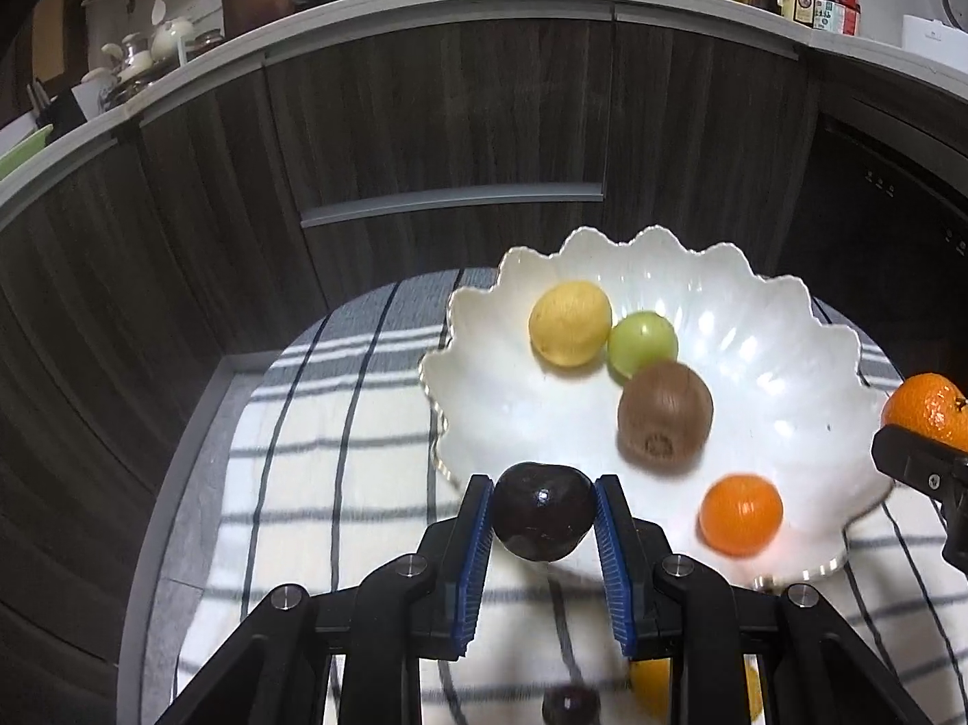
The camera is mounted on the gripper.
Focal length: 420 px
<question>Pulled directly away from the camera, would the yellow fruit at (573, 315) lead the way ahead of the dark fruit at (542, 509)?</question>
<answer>yes</answer>
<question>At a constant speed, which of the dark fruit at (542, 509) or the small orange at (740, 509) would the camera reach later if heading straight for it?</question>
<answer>the small orange</answer>
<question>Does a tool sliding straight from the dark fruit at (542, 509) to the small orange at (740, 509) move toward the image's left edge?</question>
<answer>no</answer>
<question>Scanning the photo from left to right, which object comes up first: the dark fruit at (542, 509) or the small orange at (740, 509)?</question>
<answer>the dark fruit</answer>
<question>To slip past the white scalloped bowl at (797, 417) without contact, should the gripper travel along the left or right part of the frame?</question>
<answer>left</answer>
